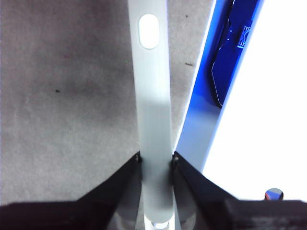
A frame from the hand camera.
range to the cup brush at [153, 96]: 112 millimeters
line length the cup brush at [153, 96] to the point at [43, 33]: 205 millimeters
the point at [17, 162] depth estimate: 299 millimeters
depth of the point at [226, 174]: 252 millimeters
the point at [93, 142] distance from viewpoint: 272 millimeters
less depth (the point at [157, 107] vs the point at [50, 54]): The point at [157, 107]
